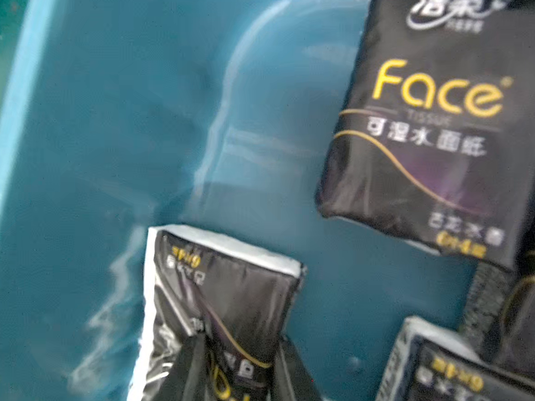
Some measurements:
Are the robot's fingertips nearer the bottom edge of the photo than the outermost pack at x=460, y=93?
yes
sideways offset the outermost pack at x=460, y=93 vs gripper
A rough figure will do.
2 in to the right
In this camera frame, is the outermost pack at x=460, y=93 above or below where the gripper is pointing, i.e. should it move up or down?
up
